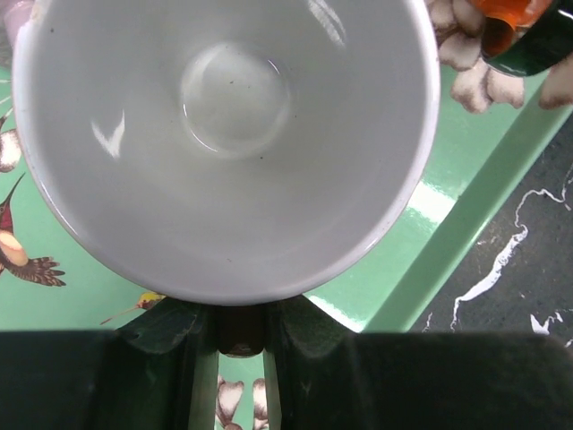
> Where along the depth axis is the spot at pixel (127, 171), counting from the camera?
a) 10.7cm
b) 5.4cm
a)
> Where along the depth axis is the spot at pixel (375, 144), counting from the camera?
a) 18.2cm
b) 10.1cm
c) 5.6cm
b)
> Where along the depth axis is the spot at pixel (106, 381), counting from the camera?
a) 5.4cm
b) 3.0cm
b)
